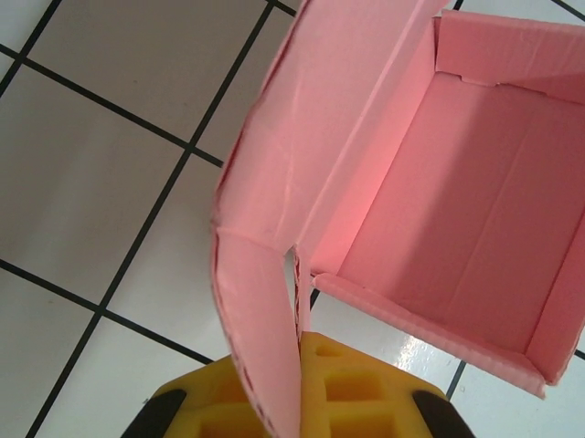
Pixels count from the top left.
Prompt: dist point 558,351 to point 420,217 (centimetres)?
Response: 8.5 cm

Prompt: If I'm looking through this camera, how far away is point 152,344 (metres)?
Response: 0.194 m

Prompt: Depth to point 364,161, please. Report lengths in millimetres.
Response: 181 mm

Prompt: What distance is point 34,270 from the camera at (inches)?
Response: 7.4 in

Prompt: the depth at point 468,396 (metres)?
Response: 0.215 m

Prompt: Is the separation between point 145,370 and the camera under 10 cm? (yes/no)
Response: no

